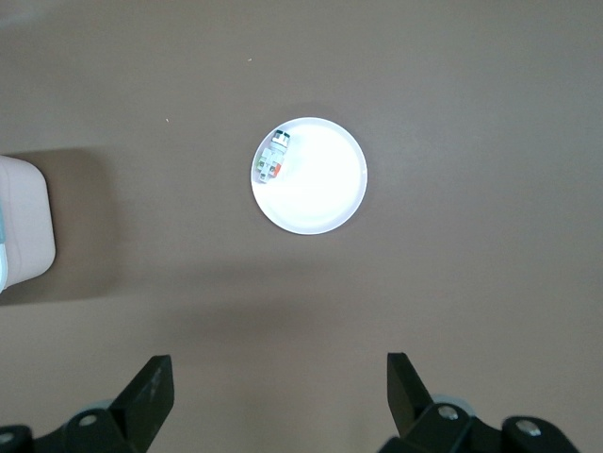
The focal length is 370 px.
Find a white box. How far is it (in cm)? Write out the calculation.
Location: (28, 250)
Endpoints: (27, 162), (27, 278)
Size in pixels = 278 - 162 = 116 px
Real size ~ 18.5 cm
Distance from the camera = focal length * real size / size in pixels = 370 * 18.5 / 116 = 59.0 cm
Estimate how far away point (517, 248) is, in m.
0.587
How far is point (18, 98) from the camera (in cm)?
60.9
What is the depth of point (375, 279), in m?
0.602
